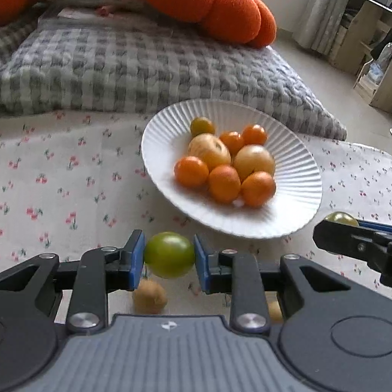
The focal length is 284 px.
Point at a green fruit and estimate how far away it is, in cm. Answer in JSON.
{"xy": [170, 254], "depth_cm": 13.8}
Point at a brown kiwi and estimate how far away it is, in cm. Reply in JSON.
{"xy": [149, 297], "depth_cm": 21.0}
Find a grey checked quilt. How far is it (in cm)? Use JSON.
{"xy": [139, 65], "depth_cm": 38.0}
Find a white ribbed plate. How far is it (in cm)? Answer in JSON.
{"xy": [299, 164], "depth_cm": 32.9}
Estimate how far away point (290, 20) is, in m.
2.065
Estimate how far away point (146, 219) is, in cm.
28.4
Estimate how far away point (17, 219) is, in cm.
25.6
